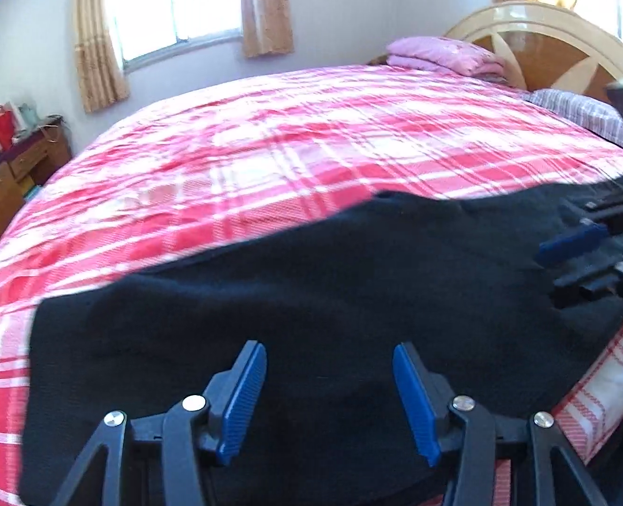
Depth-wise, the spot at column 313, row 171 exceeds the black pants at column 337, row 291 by 0.12m.
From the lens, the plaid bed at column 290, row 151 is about 0.31m away.
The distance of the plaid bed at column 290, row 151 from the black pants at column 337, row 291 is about 0.22m.
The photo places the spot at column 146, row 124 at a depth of 0.62m.
